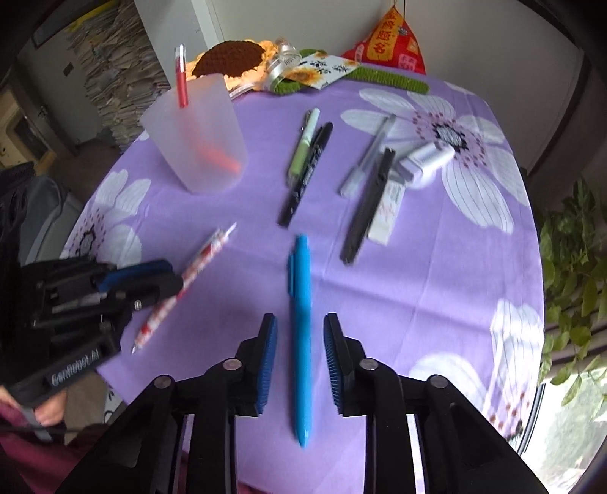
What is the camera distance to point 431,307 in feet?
0.464

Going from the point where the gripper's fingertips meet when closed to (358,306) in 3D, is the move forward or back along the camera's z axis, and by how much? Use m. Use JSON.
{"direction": "forward", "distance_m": 0.020}

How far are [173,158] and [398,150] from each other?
0.702ft

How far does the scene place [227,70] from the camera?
10.22 inches

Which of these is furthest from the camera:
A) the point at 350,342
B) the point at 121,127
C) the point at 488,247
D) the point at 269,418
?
the point at 121,127

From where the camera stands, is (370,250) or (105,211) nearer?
(370,250)

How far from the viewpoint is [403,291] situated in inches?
5.86

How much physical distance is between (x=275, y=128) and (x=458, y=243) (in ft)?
0.740

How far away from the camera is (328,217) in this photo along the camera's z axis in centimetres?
18.0

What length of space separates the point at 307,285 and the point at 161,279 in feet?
0.321

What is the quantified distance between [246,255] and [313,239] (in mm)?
52

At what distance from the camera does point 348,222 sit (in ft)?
0.579

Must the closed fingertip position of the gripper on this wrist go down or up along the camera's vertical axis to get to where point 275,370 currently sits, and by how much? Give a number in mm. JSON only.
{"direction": "down", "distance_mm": 35}

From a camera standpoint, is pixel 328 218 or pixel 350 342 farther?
pixel 328 218

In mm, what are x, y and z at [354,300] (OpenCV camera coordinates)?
(35, 27, 151)

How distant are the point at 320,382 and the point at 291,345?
0.031m

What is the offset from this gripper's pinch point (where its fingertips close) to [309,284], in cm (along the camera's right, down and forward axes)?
(0.5, -2.0, 3.0)

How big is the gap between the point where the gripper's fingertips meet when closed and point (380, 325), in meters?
0.052

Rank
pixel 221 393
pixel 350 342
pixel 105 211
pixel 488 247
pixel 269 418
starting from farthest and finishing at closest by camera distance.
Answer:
pixel 105 211 → pixel 488 247 → pixel 269 418 → pixel 350 342 → pixel 221 393

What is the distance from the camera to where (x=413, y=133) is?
0.713 ft

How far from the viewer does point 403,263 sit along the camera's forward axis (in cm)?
15.7

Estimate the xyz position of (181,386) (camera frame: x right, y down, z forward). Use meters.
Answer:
(-0.043, 0.045, 0.066)

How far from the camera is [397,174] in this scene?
0.628ft

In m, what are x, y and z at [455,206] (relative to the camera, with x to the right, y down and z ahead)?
(0.137, -0.048, 0.173)

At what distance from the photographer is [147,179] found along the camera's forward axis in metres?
0.236

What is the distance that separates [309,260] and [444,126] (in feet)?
0.817

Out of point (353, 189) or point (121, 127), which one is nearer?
point (353, 189)
